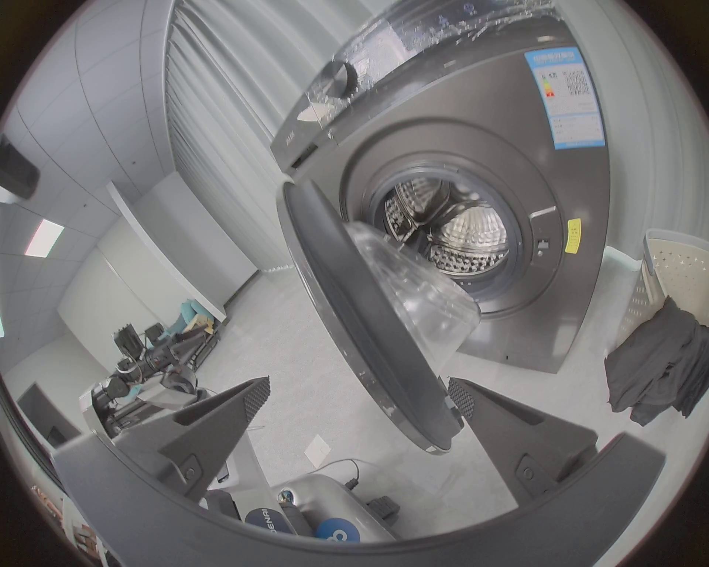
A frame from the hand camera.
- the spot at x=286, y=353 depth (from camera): 122 centimeters
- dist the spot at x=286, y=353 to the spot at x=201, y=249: 286 centimeters
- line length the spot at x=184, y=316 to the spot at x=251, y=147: 250 centimeters
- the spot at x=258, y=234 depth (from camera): 227 centimeters
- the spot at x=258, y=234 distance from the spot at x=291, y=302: 115 centimeters
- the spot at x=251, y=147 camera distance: 116 centimeters
